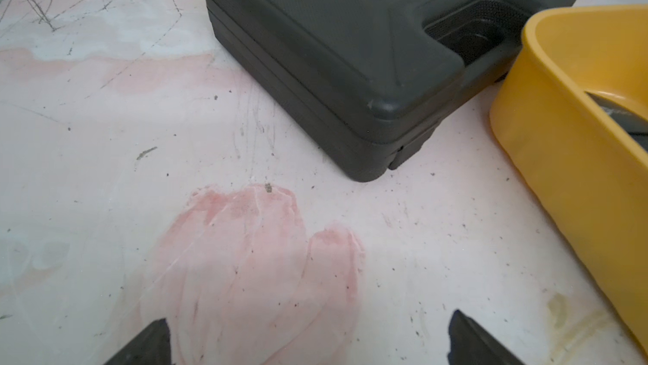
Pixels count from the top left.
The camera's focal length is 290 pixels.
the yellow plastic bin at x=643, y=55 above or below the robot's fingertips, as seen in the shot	above
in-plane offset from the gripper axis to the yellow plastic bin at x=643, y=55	24.8 centimeters right, 6.4 centimeters up
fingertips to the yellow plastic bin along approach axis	16.8 centimeters
